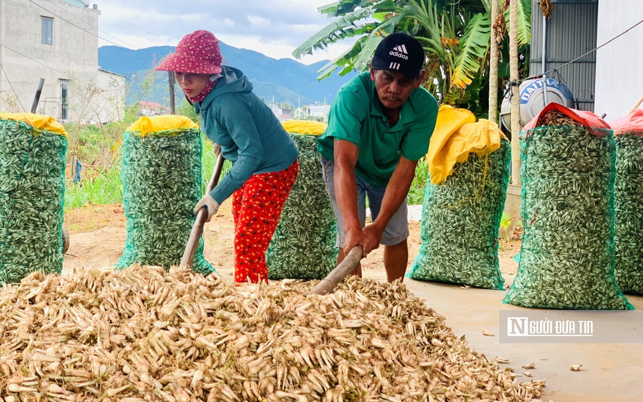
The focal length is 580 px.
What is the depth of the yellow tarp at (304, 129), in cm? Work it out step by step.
Opposite edges: (281, 124), (326, 127)
Physical size ~ 32.1 cm
Size in pixels = sqrt((326 - 281)**2 + (127 - 124)**2) = 45 px
Depth = focal length * physical size / size in pixels = 580 * 32.1 / 45 = 413.7 cm
